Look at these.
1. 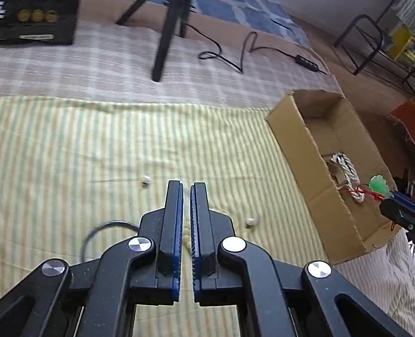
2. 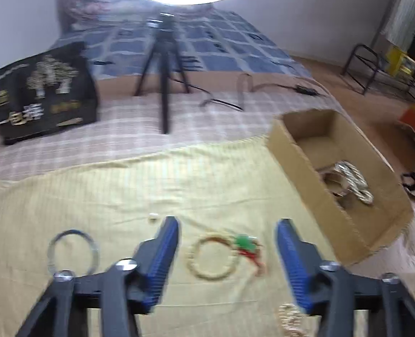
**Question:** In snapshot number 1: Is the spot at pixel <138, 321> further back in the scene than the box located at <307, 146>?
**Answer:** no

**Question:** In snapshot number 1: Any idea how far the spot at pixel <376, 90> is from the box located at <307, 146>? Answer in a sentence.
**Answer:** The 3D distance between the spot at pixel <376, 90> and the box located at <307, 146> comes to 1.883 meters.

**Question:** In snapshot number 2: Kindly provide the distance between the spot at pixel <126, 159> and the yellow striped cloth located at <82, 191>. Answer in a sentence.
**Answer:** In the real scene, the spot at pixel <126, 159> and the yellow striped cloth located at <82, 191> are separated by 0.084 meters, point to point.

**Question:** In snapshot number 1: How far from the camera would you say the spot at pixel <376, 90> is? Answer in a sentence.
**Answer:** The depth of the spot at pixel <376, 90> is 1.751 meters.

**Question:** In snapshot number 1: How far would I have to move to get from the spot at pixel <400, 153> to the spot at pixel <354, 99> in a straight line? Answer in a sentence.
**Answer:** The actual distance between the spot at pixel <400, 153> and the spot at pixel <354, 99> is close to 0.470 meters.

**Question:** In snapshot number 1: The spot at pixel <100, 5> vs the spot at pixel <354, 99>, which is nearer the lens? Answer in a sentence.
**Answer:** Out of the spot at pixel <100, 5> and the spot at pixel <354, 99>, closest to the camera is the spot at pixel <100, 5>.

